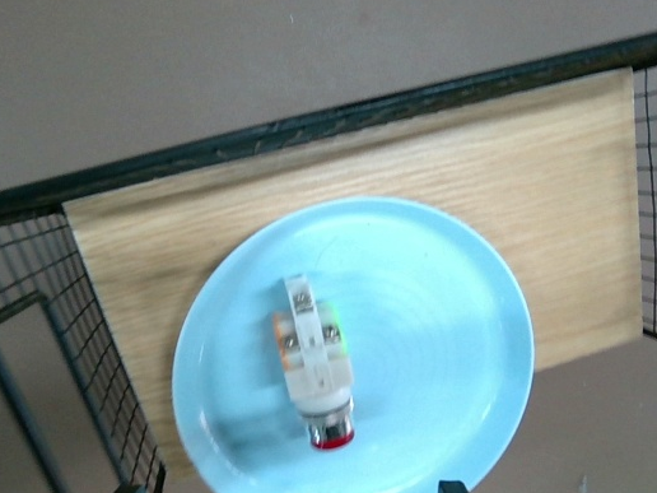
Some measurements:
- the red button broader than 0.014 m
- Yes.
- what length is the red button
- close to 0.087 m
